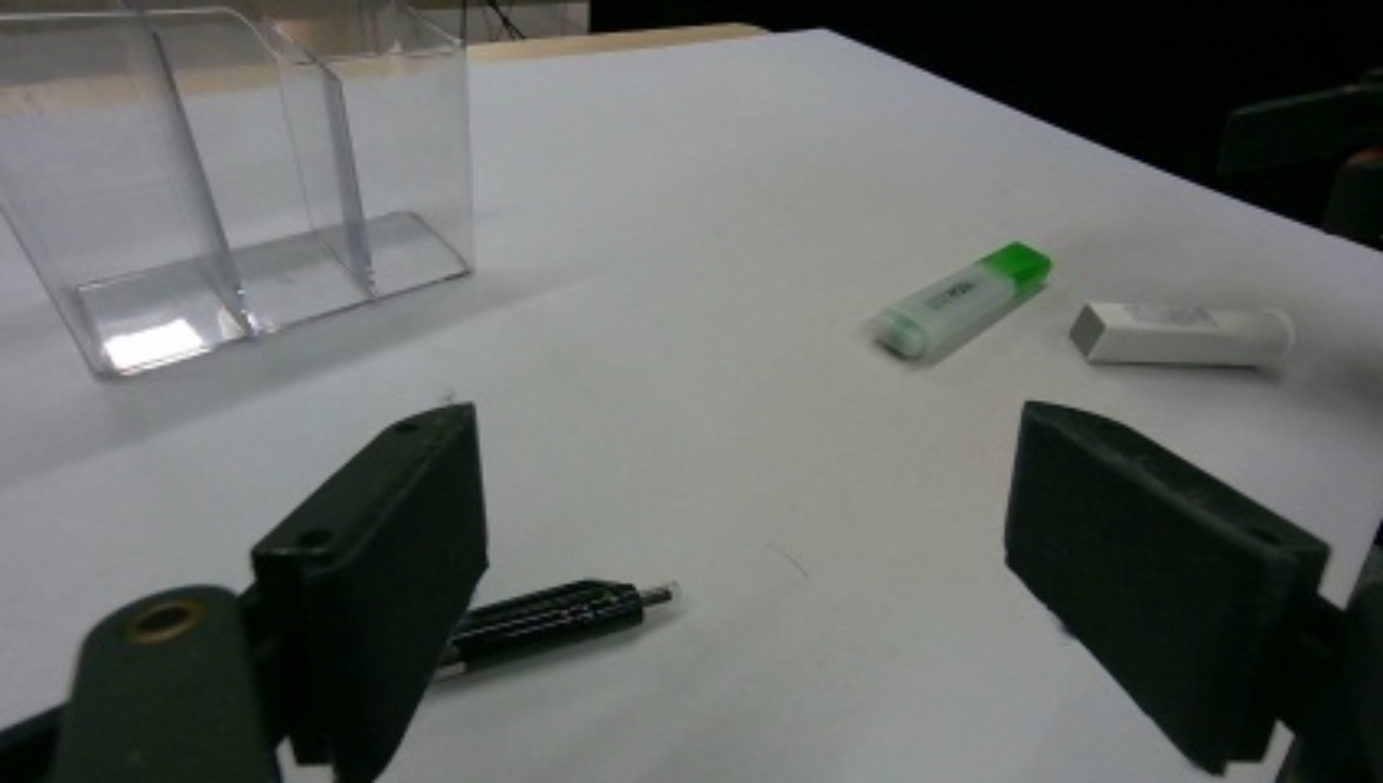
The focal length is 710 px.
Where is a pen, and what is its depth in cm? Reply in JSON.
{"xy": [582, 611], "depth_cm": 16.9}
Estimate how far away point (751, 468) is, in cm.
22.4
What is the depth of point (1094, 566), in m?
0.080
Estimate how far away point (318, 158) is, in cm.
21.6
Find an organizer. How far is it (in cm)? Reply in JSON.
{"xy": [236, 138], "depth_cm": 19.8}
